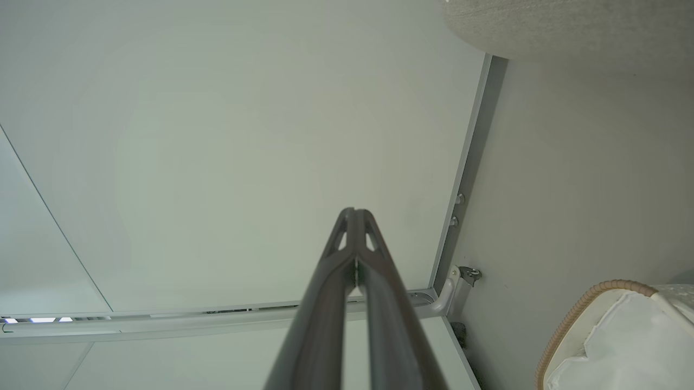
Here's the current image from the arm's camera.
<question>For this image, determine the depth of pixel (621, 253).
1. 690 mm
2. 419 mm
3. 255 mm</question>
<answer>2</answer>
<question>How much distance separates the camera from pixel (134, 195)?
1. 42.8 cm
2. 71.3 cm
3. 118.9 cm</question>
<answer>2</answer>
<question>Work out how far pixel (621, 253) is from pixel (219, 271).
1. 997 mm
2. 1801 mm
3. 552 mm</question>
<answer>1</answer>
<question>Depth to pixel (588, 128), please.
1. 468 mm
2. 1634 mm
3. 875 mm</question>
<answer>1</answer>
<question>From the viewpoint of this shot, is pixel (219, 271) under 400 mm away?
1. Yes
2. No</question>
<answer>2</answer>
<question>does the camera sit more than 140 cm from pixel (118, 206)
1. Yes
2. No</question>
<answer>2</answer>
